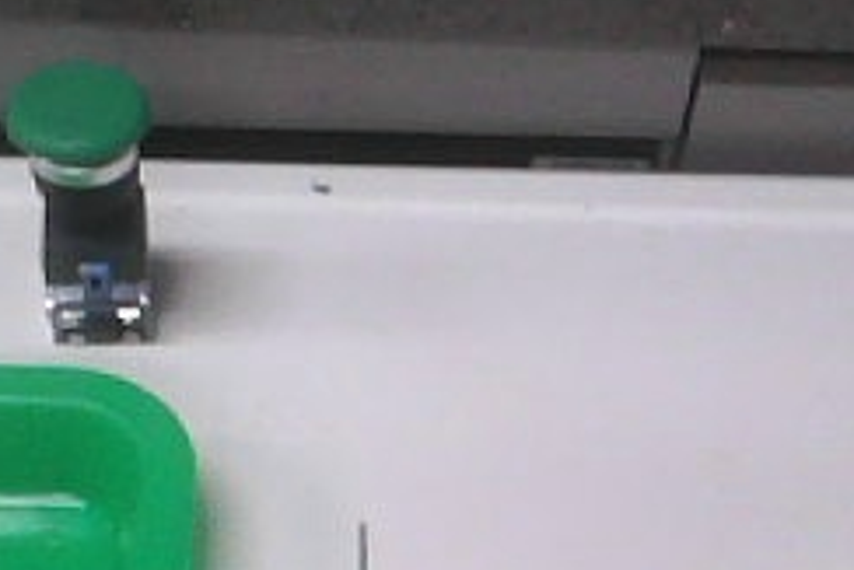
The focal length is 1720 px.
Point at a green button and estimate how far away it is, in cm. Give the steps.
Position in the image: (78, 113)
Edges: (8, 113), (148, 113)
Span in pixels = 148 - 8 = 140 px
Real span: about 3.6 cm
Distance = focal length * real span / span in pixels = 1720 * 3.6 / 140 = 44.2 cm
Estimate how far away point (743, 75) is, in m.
0.54
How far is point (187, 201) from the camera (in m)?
0.54
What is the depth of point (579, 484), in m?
0.48
